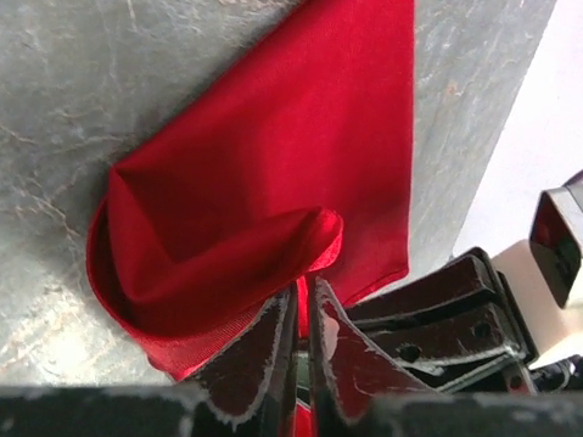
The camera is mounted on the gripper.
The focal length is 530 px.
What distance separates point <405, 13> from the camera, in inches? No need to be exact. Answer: Roughly 8 inches.
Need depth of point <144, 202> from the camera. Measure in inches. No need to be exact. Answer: Roughly 6 inches.
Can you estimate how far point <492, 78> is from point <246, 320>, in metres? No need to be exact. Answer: Roughly 0.38 metres.
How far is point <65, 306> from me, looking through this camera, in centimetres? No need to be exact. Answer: Roughly 15 centimetres.
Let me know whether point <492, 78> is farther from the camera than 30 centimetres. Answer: Yes.
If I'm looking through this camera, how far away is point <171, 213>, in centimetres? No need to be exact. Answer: Roughly 17 centimetres.
